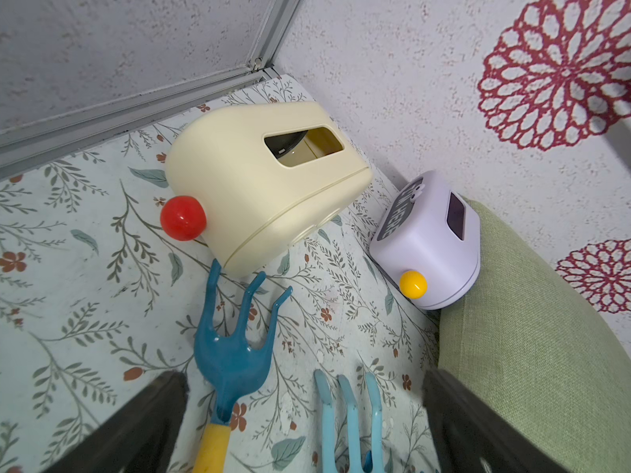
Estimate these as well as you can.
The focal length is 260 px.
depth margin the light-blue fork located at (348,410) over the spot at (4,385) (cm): 9.8
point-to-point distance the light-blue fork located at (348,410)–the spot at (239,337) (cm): 11.8
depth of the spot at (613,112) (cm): 37.3
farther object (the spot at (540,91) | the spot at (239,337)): spot at (540,91)
